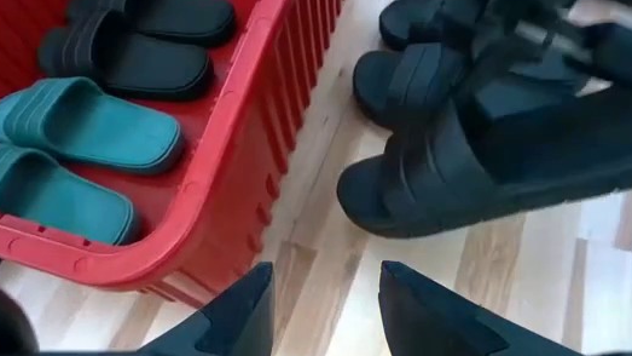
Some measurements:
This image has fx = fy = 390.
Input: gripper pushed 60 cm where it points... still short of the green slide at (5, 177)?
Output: No.
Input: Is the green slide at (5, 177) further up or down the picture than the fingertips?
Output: Up.
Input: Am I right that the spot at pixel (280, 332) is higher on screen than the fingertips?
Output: No.
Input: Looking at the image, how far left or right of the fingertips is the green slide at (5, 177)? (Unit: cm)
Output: 31.8 cm left.
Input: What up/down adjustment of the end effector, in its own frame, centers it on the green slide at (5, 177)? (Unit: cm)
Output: 5.2 cm down.
